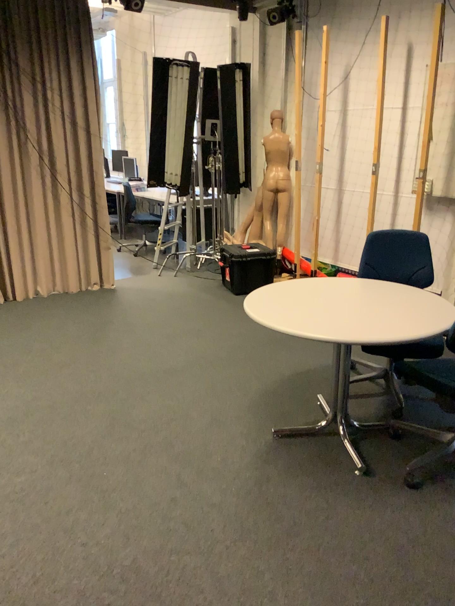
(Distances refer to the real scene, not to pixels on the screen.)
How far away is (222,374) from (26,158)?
2775mm

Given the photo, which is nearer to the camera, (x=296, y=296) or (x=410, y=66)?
(x=296, y=296)

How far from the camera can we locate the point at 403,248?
10.1 ft

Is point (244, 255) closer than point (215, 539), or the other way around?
point (215, 539)

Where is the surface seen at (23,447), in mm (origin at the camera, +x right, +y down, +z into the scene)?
(-1016, 757, 2520)

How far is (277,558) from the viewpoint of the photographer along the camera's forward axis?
6.12 feet

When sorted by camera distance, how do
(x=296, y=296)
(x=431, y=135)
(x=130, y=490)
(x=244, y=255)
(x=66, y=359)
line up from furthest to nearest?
(x=244, y=255)
(x=431, y=135)
(x=66, y=359)
(x=296, y=296)
(x=130, y=490)

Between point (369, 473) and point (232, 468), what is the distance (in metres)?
0.64

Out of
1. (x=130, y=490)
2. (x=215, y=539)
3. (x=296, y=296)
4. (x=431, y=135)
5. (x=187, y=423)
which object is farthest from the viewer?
(x=431, y=135)

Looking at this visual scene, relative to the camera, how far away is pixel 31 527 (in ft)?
6.57

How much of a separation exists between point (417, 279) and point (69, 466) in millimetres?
2203

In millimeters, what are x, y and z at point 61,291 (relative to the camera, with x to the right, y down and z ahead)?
(-1637, -51, 4996)

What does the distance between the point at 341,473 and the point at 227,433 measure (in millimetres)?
627

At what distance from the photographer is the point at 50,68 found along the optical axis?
14.6ft

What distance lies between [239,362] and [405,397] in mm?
1107

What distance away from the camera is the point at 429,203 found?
4.06m

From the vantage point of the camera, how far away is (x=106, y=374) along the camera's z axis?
10.9 feet

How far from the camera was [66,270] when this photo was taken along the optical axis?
16.3ft

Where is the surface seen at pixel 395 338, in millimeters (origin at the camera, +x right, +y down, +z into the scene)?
(676, 169, 2010)

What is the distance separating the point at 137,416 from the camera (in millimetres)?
2816

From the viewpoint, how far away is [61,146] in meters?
4.65

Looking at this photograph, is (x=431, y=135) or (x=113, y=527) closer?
(x=113, y=527)

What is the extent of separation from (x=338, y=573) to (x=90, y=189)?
162 inches
